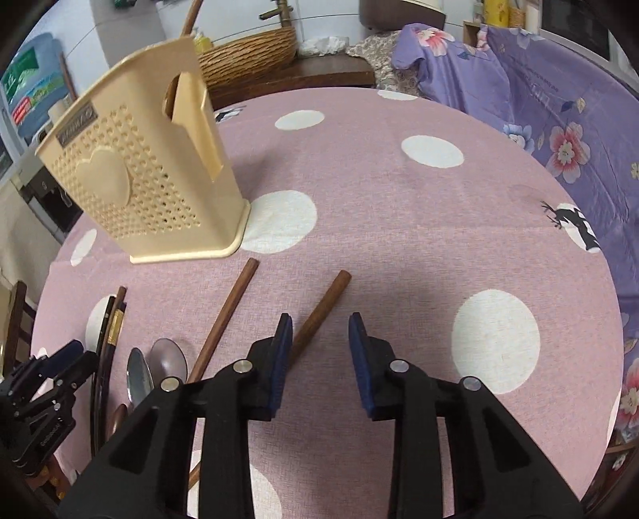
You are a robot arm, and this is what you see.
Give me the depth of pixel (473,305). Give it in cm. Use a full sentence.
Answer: Along the camera's viewing axis, pixel (473,305) is 13 centimetres out.
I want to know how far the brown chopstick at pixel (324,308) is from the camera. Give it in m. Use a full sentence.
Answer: The brown chopstick at pixel (324,308) is at a depth of 0.14 metres.
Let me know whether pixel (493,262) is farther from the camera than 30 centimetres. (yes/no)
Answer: No
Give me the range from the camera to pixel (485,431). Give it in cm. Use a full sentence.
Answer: Pixel (485,431) is at a depth of 4 centimetres.
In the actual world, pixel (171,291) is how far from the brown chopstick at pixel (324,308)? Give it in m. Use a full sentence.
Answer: Measured in 3D, the distance from pixel (171,291) to the brown chopstick at pixel (324,308) is 0.12 metres.
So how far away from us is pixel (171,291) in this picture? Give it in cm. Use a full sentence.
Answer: The distance between the lens and pixel (171,291) is 17 centimetres.
